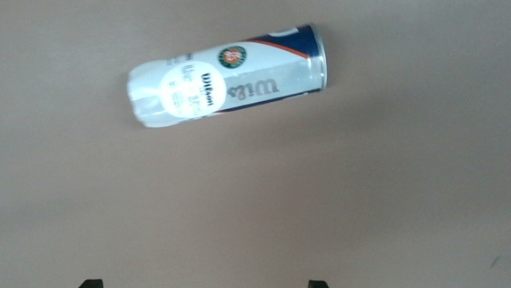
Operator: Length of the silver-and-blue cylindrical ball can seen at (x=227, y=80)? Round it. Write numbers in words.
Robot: Twenty-one centimetres.
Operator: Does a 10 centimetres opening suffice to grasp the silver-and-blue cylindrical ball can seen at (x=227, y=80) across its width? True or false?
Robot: True.
